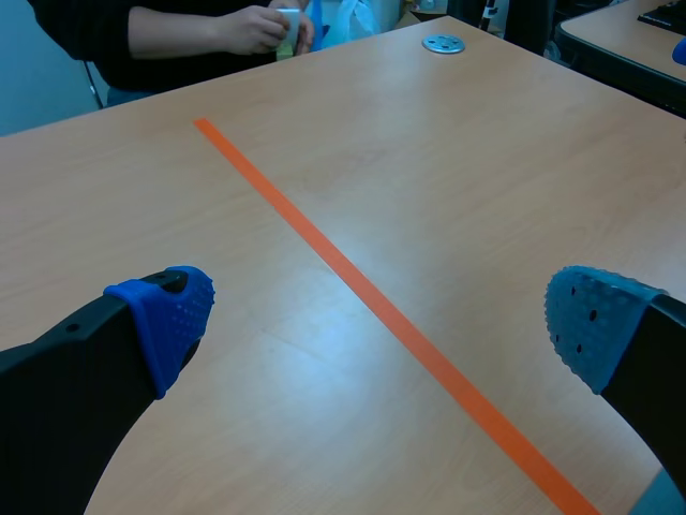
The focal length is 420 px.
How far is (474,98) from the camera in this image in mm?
603

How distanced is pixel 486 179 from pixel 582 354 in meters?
0.418

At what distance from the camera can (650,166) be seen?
52.6cm

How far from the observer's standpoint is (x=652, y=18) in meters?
0.891

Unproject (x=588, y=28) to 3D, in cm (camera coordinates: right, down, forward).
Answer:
(49.5, -48.5, 85.2)

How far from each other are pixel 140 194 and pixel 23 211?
4.38 inches

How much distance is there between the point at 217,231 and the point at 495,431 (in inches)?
11.80

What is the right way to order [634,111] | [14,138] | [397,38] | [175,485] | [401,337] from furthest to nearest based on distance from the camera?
1. [397,38]
2. [634,111]
3. [14,138]
4. [401,337]
5. [175,485]

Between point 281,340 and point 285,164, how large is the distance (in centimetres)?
22.2

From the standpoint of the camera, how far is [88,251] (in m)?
0.387

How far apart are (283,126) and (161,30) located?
1.223ft

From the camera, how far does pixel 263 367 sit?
1.069 ft

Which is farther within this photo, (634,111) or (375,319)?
(634,111)

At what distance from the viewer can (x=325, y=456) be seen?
0.287 m

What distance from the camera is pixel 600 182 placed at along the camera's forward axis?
496 mm

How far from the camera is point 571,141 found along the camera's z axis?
549 mm

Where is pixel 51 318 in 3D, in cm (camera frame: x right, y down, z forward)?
(-24.2, 4.3, 34.3)

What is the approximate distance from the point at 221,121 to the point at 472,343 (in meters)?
0.397

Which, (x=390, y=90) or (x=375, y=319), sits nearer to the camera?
(x=375, y=319)

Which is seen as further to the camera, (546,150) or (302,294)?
(546,150)

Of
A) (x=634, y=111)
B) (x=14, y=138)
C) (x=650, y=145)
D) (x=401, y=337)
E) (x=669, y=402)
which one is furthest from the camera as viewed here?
(x=634, y=111)

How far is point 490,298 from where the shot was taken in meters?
0.377

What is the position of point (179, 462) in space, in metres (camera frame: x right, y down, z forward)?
(-0.112, 0.132, 0.280)
